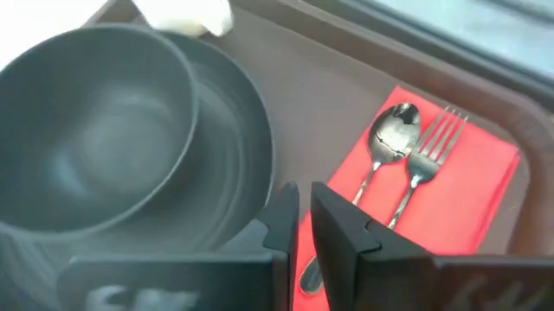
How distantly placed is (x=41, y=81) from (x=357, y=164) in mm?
254

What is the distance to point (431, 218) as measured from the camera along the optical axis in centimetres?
21.6

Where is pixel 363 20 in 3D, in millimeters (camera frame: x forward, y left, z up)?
(282, -89, 137)

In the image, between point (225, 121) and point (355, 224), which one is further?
point (225, 121)

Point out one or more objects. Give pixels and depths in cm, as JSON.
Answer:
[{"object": "spoon", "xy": [394, 130], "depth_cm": 24.4}, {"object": "red napkin", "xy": [472, 194], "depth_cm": 22.0}, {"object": "fork", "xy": [433, 142], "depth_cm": 23.8}, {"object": "round black plate", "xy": [247, 148], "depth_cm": 23.8}]

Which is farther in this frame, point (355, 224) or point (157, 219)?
point (157, 219)

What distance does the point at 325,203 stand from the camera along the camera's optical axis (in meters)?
0.09

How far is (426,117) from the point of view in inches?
9.84

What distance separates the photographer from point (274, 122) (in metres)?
0.26

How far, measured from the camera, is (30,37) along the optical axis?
1.038 feet

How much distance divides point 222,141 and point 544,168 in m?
0.27

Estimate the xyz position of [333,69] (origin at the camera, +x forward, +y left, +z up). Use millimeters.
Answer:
(279, -57, 85)

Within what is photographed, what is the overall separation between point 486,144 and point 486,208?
0.05 metres

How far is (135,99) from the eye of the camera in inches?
9.09

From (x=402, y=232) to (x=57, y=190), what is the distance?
26.4cm

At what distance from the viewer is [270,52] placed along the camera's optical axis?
29.2cm

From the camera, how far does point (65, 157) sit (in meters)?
0.22
